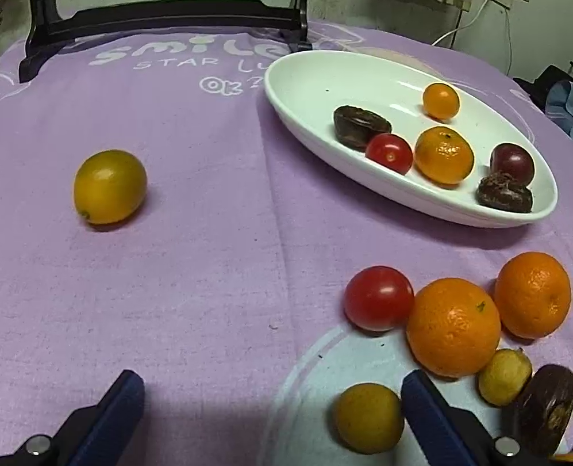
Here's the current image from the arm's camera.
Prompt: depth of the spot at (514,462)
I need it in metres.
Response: 0.057

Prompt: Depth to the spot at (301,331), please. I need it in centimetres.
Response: 14.5

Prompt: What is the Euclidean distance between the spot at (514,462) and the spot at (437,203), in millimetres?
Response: 138

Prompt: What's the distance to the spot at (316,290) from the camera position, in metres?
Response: 0.160

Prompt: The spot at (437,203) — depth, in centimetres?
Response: 17.5

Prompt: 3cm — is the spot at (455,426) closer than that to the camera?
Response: No

